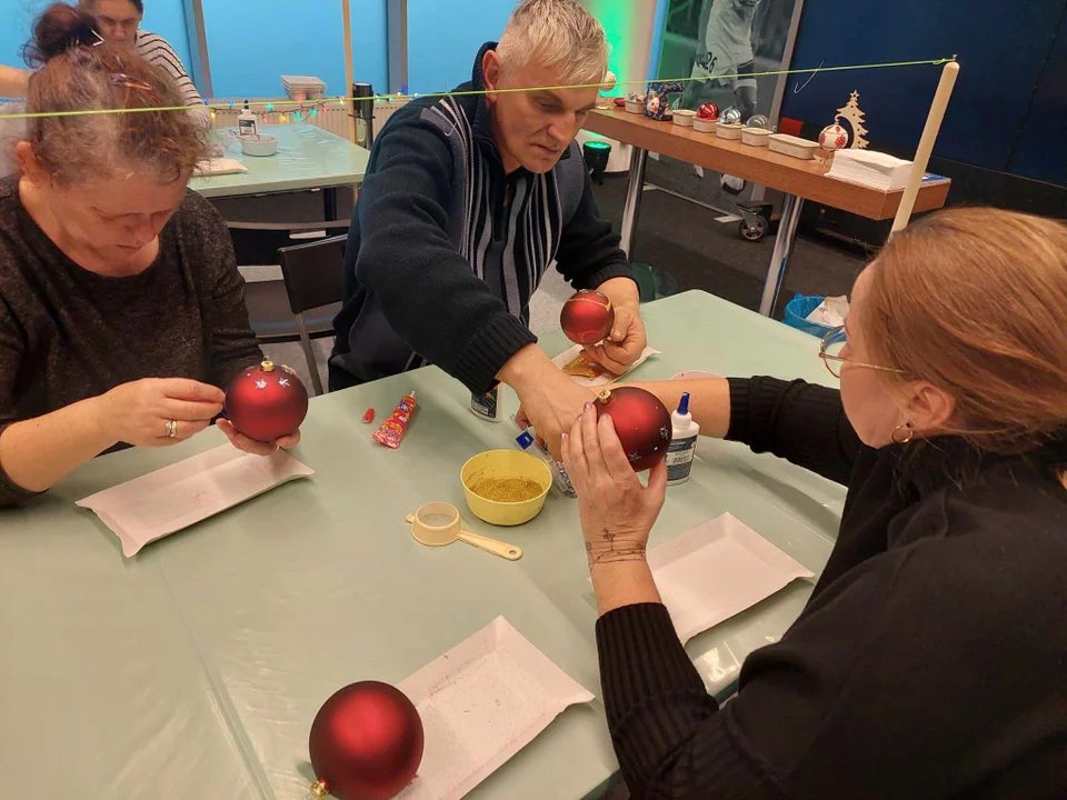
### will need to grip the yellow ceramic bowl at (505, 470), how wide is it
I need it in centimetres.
around 10.8 cm

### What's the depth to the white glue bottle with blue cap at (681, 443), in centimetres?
around 115.6 cm

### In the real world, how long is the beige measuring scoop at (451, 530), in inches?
around 5.4 in

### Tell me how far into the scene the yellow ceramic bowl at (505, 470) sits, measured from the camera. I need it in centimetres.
around 116.6 cm

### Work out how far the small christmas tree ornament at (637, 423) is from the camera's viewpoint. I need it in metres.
around 0.992 m

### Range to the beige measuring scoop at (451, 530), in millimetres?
around 1052 mm

